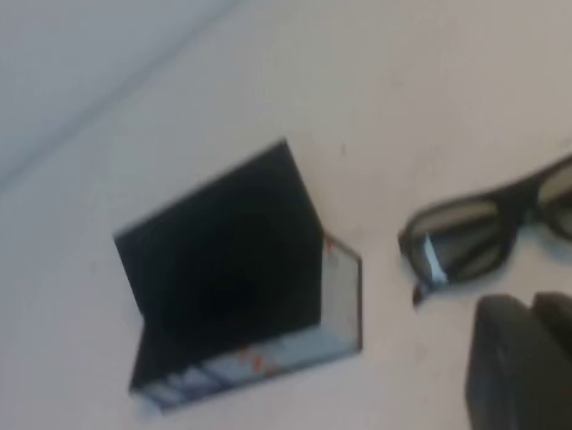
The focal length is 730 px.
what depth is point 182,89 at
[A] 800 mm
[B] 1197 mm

A

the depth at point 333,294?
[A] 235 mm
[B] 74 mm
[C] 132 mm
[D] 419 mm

D

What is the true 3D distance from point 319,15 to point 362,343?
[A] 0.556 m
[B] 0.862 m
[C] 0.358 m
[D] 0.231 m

C

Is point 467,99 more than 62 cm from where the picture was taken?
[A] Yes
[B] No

B

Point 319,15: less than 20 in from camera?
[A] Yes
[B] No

B

